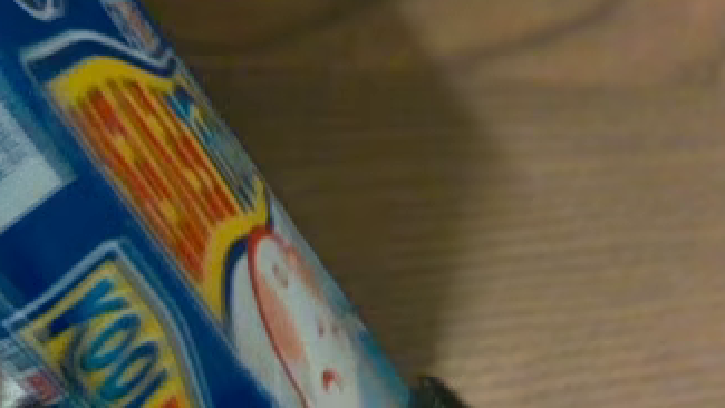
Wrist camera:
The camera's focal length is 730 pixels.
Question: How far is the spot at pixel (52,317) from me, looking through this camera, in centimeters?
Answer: 6.8

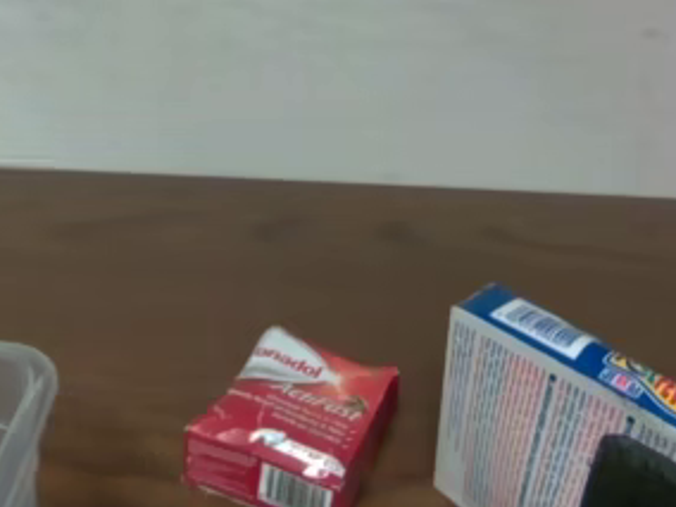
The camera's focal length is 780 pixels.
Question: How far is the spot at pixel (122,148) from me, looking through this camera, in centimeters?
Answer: 59.5

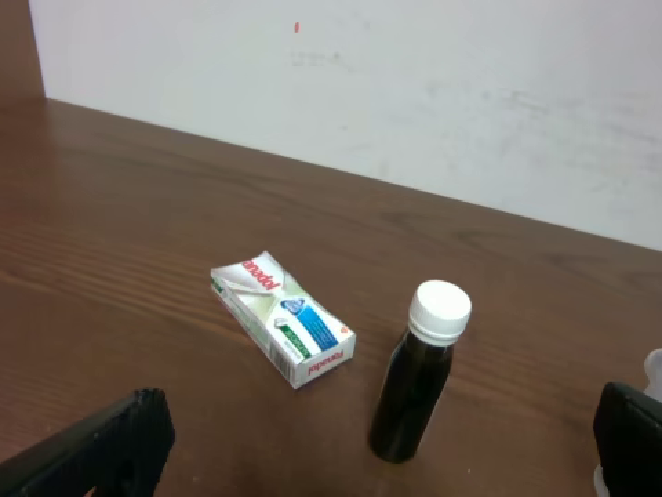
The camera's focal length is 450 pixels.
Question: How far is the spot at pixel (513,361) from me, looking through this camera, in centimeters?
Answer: 35.1

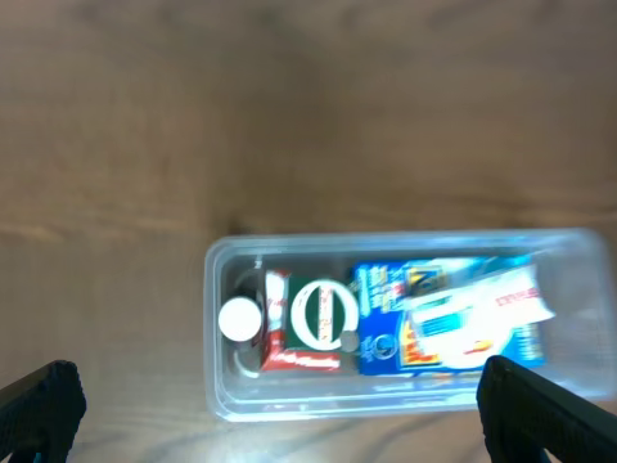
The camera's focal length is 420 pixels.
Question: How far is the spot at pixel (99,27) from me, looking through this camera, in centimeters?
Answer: 42.9

